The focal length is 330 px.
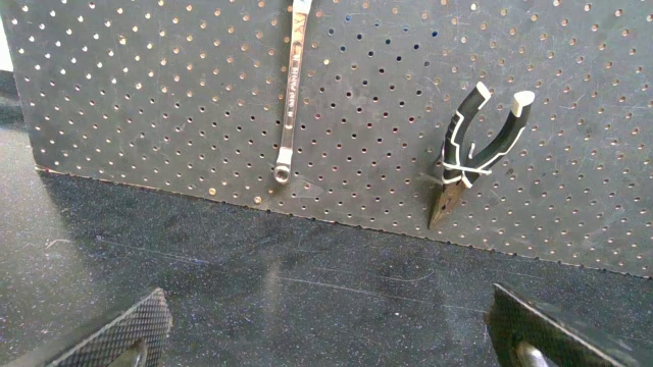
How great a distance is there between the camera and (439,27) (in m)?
0.283

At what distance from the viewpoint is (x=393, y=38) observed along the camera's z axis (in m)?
0.291

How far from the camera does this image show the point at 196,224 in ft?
1.117

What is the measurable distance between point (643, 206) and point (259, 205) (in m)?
0.402

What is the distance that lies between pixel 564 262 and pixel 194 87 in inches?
17.56

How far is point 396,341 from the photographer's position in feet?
0.853

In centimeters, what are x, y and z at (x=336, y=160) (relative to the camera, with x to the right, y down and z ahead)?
(1.7, -2.5, 34.5)

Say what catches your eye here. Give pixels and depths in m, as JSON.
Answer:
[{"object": "wrench", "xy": [289, 97], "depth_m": 0.310}]

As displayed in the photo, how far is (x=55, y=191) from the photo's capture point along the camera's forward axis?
354 mm

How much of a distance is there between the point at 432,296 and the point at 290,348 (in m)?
0.141

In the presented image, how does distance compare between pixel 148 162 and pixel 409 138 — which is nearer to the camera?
pixel 409 138

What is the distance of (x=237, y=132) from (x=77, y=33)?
175 millimetres

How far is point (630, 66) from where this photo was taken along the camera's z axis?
0.284 meters

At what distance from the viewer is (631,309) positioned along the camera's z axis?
1.080ft

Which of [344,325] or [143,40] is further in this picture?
[143,40]

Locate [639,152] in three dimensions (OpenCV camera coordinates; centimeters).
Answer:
(30.6, -3.1, 31.4)

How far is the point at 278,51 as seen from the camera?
0.997ft

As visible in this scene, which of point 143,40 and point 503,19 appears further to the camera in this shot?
point 143,40
